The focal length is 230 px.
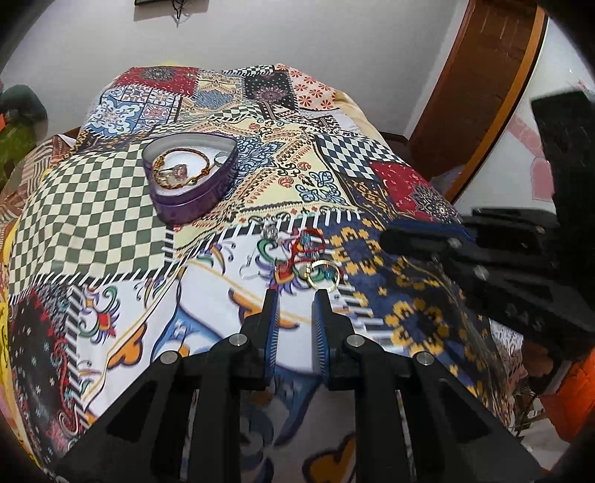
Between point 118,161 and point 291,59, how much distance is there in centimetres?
140.8

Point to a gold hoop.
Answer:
[322, 274]

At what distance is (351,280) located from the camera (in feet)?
0.47

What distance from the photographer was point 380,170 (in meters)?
0.31

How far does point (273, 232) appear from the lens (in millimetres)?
162

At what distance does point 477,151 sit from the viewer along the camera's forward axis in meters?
0.83

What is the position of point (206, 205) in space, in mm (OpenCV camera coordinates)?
(-80, -30, 187)

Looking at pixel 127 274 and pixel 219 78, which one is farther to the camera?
pixel 219 78

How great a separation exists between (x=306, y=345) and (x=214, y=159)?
0.611 feet

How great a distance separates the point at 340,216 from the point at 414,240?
0.259ft

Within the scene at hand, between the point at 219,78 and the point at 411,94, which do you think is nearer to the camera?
the point at 219,78

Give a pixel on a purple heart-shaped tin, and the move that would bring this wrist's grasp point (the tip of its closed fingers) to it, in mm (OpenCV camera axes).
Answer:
[186,175], offset (-101, -93, 54)

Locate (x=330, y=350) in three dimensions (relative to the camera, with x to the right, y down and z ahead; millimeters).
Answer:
(12, 40, 76)

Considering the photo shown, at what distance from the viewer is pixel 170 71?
0.46m

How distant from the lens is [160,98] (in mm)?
386

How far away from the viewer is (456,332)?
10.7 cm

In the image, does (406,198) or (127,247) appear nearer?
(127,247)

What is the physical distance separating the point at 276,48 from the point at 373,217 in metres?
1.42

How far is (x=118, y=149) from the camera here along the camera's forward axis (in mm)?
216
